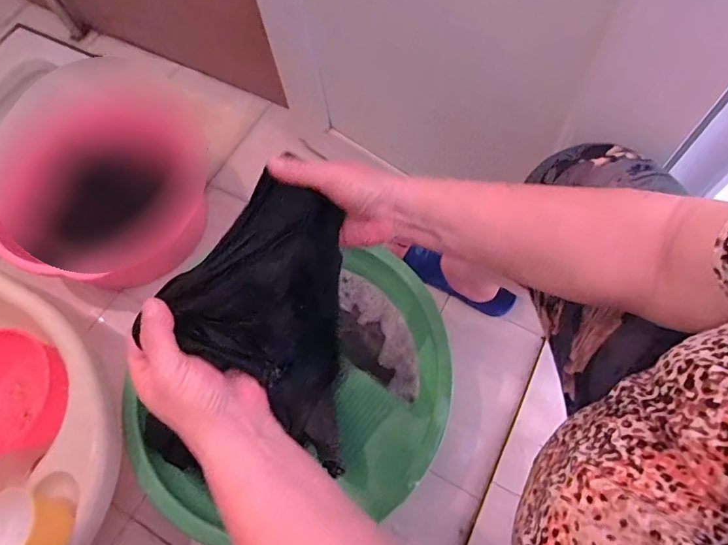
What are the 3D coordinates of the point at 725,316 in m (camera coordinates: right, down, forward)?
(0.259, 0.031, 0.328)

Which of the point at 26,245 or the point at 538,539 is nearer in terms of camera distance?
the point at 538,539

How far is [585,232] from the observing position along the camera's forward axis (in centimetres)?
36.7

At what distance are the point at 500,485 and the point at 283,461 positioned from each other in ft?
1.787

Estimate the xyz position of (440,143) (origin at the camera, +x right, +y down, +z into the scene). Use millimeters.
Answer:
(137, -230, 816)

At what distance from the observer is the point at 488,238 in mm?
395

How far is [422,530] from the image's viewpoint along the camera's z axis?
0.738 metres

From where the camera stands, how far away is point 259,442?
33.8 cm

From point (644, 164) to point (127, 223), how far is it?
3.224 ft

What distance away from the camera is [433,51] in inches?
26.29

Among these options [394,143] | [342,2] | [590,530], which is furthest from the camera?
[394,143]

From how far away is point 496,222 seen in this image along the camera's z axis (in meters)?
0.390

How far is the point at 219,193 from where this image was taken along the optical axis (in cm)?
103.3

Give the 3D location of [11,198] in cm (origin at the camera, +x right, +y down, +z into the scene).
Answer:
(-69.7, -14.8, 92.1)

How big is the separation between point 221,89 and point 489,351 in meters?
0.907

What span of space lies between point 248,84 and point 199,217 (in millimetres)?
549

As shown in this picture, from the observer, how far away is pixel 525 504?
413mm

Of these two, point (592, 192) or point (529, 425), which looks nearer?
point (592, 192)

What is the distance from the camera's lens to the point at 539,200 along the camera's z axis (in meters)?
0.381

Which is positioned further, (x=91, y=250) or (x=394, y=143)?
(x=91, y=250)

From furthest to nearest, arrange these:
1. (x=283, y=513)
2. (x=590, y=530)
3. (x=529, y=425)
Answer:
1. (x=529, y=425)
2. (x=283, y=513)
3. (x=590, y=530)

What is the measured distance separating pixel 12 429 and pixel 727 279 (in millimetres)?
1006

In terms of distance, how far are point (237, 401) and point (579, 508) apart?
0.243 m
